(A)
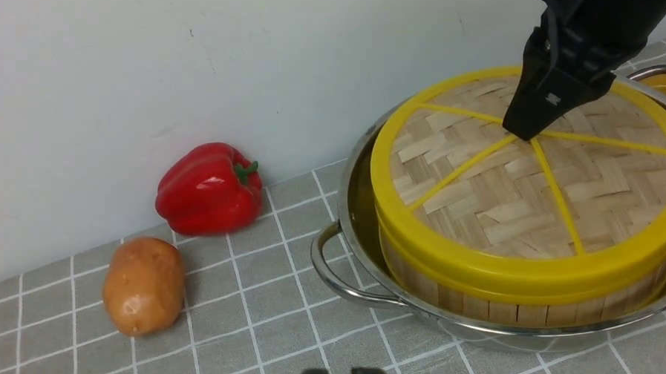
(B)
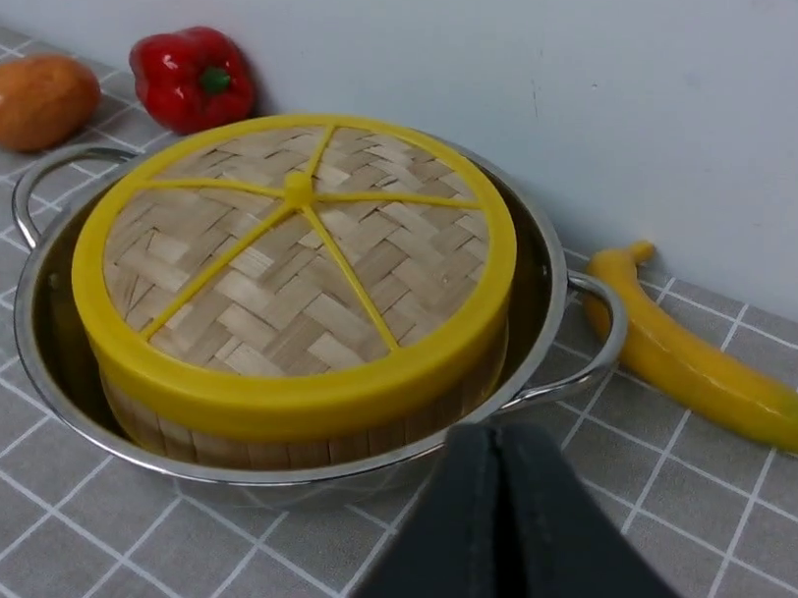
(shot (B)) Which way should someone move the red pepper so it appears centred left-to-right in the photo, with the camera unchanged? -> Right
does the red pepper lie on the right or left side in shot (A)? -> Left
